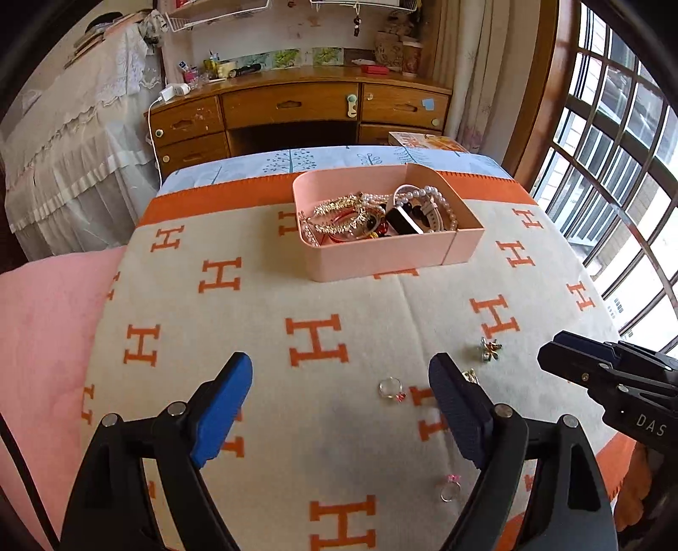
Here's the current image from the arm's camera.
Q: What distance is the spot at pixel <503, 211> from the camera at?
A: 325mm
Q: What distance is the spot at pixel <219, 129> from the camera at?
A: 779mm
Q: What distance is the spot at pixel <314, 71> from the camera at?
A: 788mm
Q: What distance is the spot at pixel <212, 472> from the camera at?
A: 140mm
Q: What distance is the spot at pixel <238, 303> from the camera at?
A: 228mm
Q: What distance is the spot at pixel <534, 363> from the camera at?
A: 190mm
